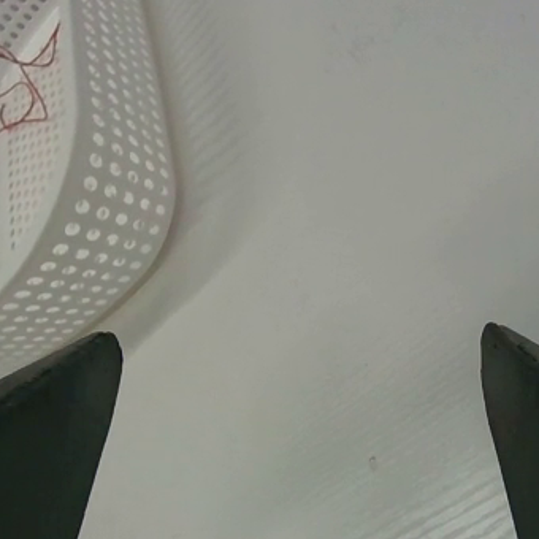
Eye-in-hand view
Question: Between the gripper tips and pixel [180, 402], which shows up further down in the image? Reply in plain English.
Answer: Pixel [180, 402] is further down in the image.

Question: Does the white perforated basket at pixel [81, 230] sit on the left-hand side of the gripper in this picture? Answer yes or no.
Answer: yes

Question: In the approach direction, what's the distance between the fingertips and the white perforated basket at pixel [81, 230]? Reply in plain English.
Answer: The forward offset of the white perforated basket at pixel [81, 230] from the gripper's fingertips along the gripper's axis is 4.8 in.

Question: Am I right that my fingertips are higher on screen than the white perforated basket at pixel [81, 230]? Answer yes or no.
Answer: No.

